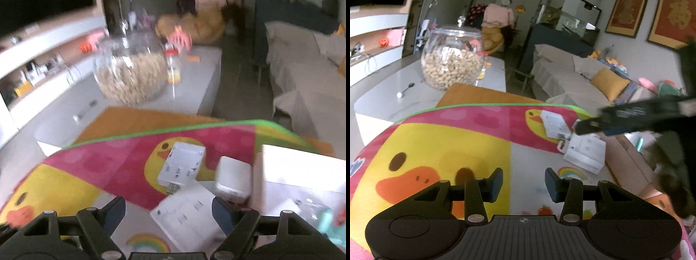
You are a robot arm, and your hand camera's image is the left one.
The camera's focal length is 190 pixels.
Q: Quick check: the socket adapter located at <182, 167> wider than 10 cm?
A: no
Q: Along the viewing direction, how far away is the flat white box located at <188, 220>? (in cm)
A: 19.0
